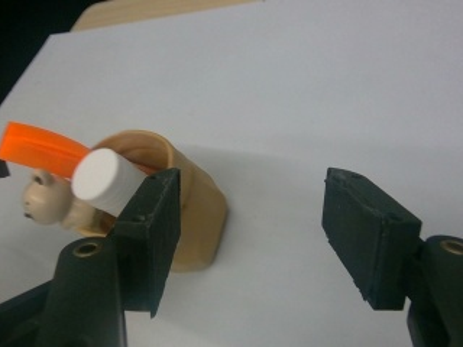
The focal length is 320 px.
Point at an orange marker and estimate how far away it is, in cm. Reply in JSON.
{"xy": [35, 148], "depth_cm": 15.4}
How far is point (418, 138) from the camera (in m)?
0.188
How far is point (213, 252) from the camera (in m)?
0.202
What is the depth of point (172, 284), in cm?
21.4
